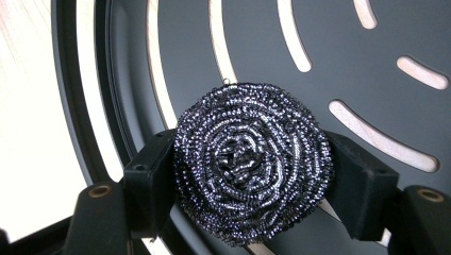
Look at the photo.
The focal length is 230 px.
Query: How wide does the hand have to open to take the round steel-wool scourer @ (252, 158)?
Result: Somewhere near 50 mm.
